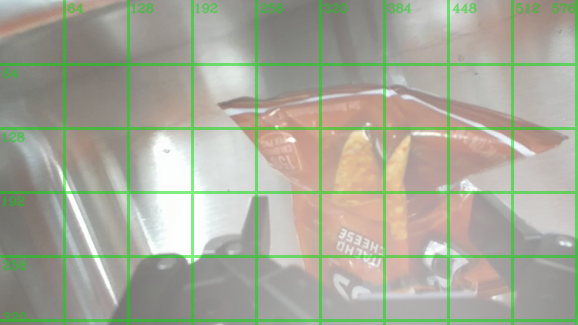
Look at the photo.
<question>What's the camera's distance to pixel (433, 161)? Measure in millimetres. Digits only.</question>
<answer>151</answer>
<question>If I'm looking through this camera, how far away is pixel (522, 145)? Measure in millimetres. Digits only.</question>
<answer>142</answer>
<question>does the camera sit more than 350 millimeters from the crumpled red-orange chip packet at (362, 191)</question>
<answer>no</answer>
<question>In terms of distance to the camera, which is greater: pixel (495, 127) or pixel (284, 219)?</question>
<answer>pixel (284, 219)</answer>
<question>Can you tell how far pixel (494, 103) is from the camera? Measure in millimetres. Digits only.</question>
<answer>198</answer>
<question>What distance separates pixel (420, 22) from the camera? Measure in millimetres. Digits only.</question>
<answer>193</answer>
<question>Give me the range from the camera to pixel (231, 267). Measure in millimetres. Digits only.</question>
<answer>108</answer>
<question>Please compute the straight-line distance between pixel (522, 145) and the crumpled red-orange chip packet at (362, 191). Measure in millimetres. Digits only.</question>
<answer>61</answer>
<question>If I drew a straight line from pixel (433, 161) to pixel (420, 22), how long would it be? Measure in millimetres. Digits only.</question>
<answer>81</answer>
